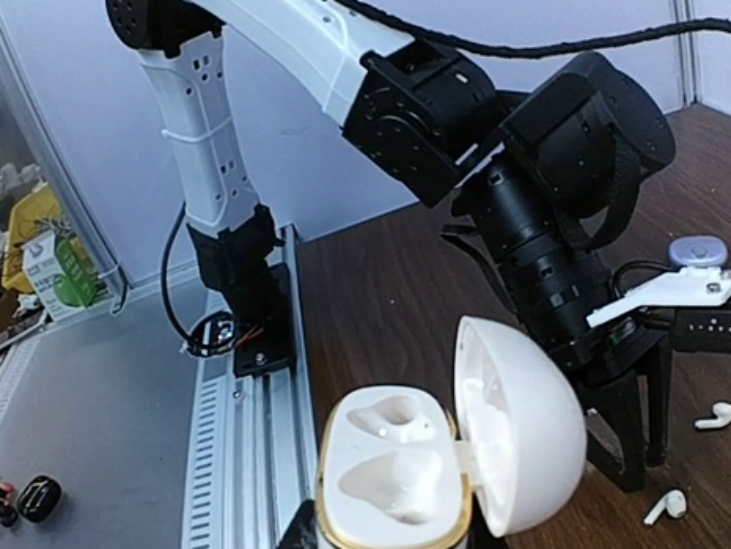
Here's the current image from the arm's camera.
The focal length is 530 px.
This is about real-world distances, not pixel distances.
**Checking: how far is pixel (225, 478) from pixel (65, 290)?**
51.4 centimeters

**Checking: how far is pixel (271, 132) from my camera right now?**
72.0 centimeters

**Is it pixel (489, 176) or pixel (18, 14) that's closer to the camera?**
pixel (489, 176)

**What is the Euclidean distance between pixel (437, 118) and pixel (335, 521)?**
23.0 centimeters

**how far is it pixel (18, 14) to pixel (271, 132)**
41.3 centimeters

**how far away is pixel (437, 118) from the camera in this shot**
26.2 centimeters

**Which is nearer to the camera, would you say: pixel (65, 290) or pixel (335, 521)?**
pixel (335, 521)

